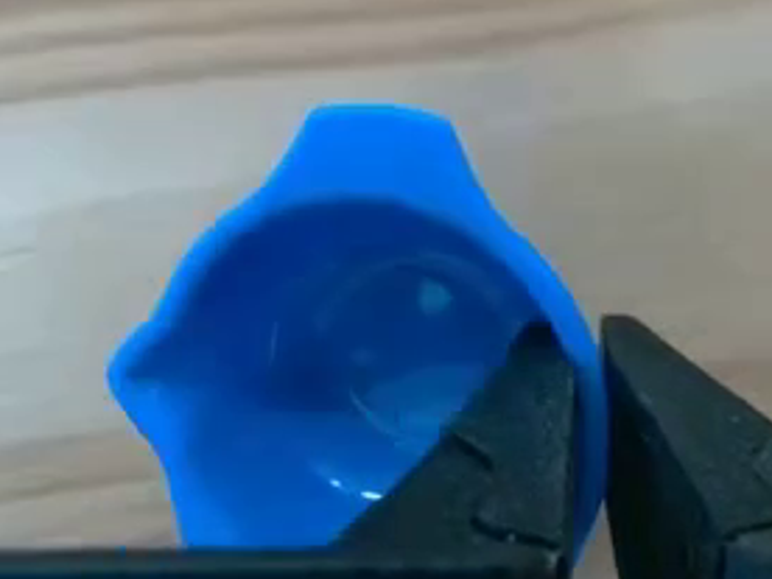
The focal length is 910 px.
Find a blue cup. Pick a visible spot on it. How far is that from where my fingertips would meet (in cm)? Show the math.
Where the fingertips would meet: pixel (589, 355), depth ~ 10.9 cm
Blue cup: pixel (362, 283), depth ~ 11.9 cm
Forward = object depth - fingertip depth = 11.9 - 10.9 = 1.0 cm
Right of the fingertips ~ -2.9 cm
Down from the fingertips ~ -0.8 cm
Straight-line distance = sqrt(forward**2 + right**2 + down**2) = sqrt(1.0**2 + (-2.9)**2 + (-0.8)**2) = 3.2 cm
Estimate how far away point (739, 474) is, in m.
0.07
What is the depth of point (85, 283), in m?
0.14
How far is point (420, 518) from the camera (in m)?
0.06
